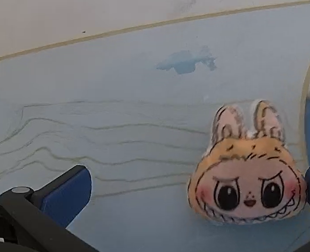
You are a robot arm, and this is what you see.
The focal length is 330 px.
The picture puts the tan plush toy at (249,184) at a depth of 4.9 in.
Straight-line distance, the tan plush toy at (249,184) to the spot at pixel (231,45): 4.5 in.
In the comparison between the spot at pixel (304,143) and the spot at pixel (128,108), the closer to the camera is the spot at pixel (304,143).
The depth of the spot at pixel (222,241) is 5.9 in.
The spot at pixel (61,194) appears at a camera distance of 4.6 in.
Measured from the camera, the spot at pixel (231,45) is 8.2 in away.
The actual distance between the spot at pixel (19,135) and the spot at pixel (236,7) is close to 6.9 in.
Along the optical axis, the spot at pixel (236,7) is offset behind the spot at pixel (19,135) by 1.3 in.
